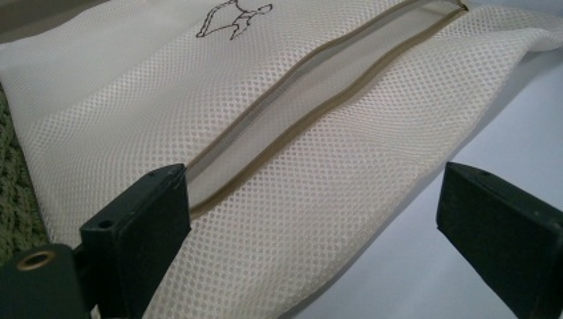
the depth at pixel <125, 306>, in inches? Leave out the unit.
2.5
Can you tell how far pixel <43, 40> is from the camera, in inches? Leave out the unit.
13.5
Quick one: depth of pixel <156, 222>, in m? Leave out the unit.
0.075
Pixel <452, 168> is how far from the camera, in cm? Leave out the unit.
8.6
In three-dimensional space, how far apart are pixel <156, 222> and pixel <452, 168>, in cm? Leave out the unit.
8.6
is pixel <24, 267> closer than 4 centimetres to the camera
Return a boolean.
false
